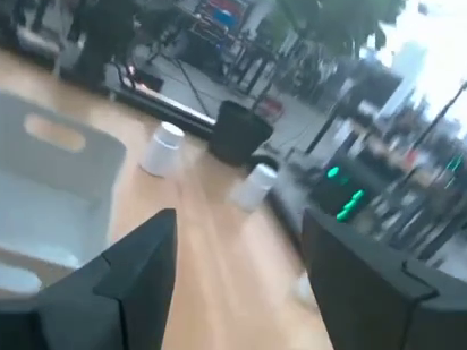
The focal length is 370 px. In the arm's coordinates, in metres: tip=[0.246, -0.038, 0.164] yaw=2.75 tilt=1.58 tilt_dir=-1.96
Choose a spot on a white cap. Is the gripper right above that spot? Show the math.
White cap: at (169, 134)
Spot straight below the gripper: below the image
Gap right in the image ≈ -0.012 m
Gap up in the image ≈ 0.411 m
Image right, in the arm's axes = (cos(yaw), sin(yaw)) = (cos(2.75), sin(2.75)) = (-0.924, 0.382)
Image up, in the arm's axes = (-sin(yaw), cos(yaw)) = (-0.382, -0.924)
Move = gap right × image right + gap up × image up = -0.012 × (-0.924, 0.382) + 0.411 × (-0.382, -0.924) = (-0.146, -0.384) m
Goal = tip + move = (0.246, -0.038) + (-0.146, -0.384) = (0.100, -0.422) m
Distance to move = √((-0.146)² + (-0.384)²) = 0.411 m
Lined up (within 0.02 m)? 0.411 ≥ 0.02, so no
